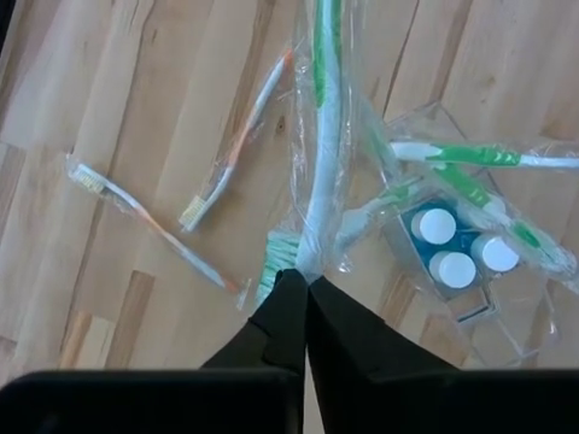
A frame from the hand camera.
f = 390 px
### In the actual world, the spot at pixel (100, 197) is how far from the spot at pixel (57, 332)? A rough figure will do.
13 cm

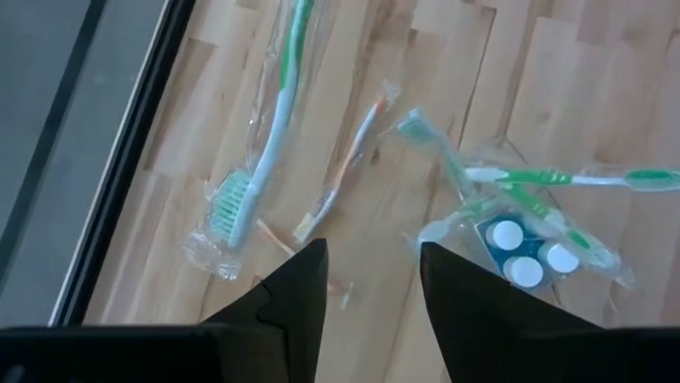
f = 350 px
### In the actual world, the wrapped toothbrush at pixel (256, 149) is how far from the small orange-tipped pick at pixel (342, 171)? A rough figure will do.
10 cm

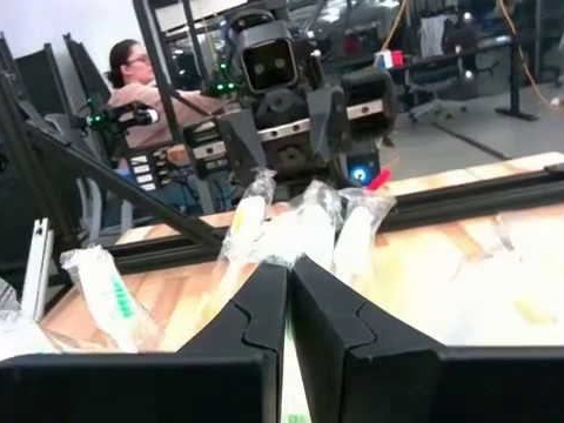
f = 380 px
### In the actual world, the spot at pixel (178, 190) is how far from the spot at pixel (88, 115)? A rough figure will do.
51 cm

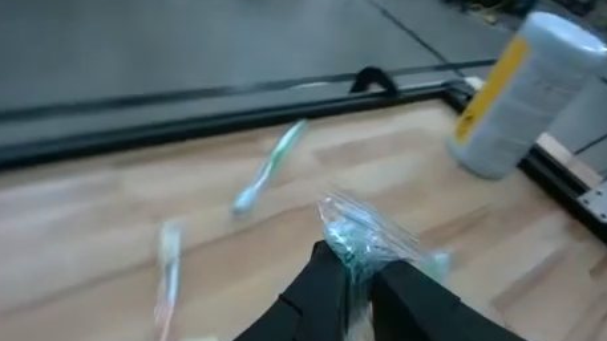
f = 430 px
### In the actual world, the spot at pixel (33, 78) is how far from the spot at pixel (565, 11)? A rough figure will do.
501 cm

